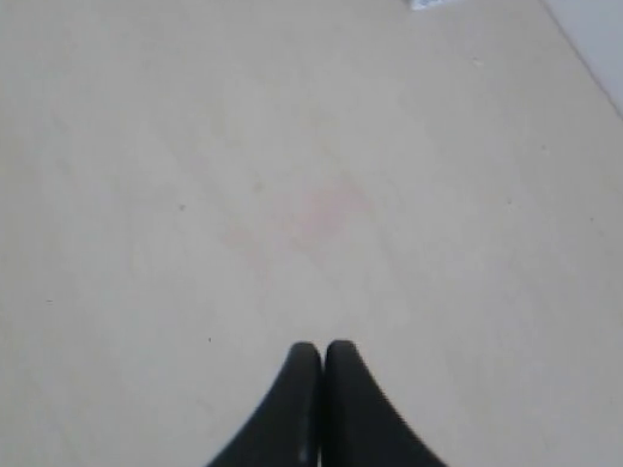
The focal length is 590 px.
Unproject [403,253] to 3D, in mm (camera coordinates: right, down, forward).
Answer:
(63, 14, 406)

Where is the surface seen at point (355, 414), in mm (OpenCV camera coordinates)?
(6, 27, 87)

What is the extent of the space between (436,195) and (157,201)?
0.194 metres

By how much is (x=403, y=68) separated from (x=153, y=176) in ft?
0.679

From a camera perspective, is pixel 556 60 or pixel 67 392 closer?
pixel 67 392

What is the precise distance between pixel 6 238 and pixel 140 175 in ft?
0.281

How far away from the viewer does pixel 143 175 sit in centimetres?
38.7

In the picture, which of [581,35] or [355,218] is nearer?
[355,218]

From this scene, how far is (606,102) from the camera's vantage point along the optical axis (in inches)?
19.14

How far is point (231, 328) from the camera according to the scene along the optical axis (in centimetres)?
36.6

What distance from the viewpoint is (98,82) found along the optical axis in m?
0.402

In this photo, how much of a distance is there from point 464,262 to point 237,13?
0.809 ft

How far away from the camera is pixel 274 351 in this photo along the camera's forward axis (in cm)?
36.7

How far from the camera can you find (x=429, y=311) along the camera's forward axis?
0.395 meters

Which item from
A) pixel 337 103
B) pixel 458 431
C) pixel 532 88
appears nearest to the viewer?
pixel 458 431

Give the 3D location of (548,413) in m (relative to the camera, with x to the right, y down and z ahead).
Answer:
(0.156, 0.119, 0.388)

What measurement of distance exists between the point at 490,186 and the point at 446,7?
6.28 inches

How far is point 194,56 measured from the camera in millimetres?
422

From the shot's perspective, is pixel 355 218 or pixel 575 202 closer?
pixel 355 218

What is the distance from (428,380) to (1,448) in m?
0.247

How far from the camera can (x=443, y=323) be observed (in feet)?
1.294

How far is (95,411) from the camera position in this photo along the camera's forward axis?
1.108ft

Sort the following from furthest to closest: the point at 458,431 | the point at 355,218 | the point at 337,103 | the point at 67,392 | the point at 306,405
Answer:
the point at 337,103
the point at 355,218
the point at 458,431
the point at 67,392
the point at 306,405
